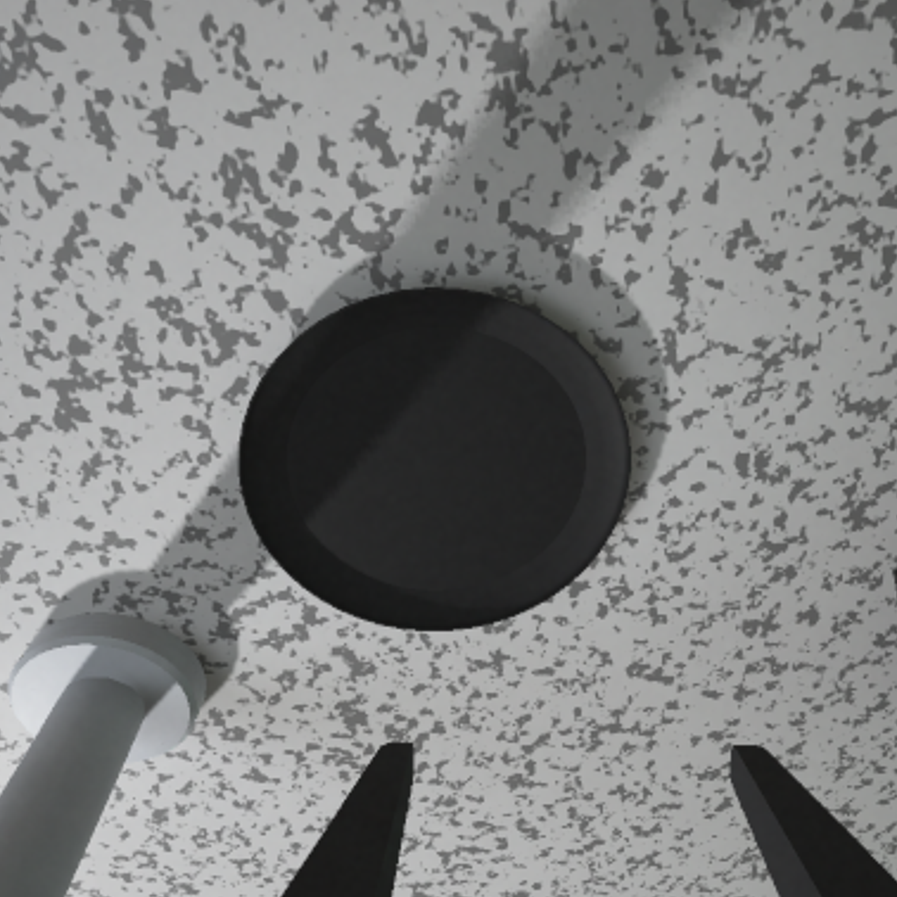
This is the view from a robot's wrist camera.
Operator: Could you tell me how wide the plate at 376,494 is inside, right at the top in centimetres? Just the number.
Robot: 17.4
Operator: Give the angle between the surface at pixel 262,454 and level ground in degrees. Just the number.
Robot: 24
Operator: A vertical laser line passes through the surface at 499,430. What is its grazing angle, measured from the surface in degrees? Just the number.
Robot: 90
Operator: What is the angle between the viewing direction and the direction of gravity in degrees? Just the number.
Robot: 27
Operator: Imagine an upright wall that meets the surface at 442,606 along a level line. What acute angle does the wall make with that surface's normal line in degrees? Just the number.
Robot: 21
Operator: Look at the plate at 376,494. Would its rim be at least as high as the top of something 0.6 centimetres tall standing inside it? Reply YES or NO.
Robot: YES
